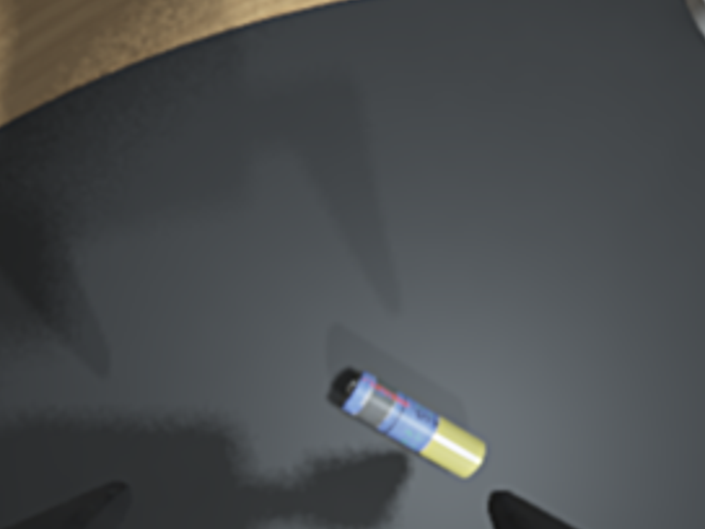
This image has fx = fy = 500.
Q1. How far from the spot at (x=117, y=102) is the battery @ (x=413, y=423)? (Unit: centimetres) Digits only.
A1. 16.4

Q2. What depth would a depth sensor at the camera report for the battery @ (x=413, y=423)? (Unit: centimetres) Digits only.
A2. 15.2

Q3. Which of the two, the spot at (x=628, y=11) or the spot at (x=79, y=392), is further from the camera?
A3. spot at (x=628, y=11)

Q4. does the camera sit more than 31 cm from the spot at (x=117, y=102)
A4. No.

